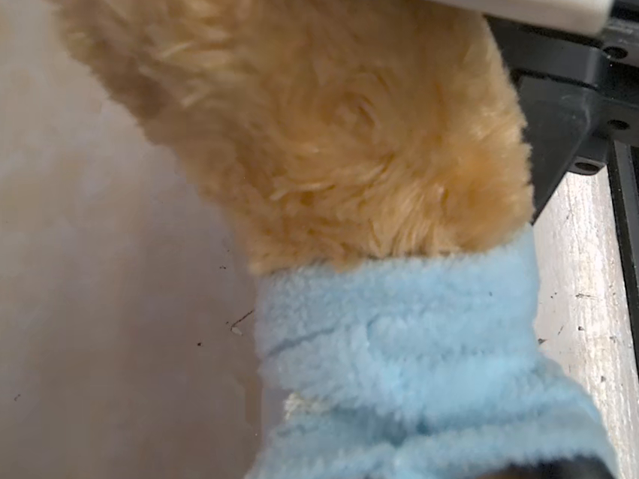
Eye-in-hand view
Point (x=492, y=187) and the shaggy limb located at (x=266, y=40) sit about 4.1 centimeters from each other.
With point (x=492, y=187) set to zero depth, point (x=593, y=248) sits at 21.0 centimeters.
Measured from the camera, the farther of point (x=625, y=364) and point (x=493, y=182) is point (x=625, y=364).
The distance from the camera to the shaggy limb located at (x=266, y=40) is 6.9 centimeters.
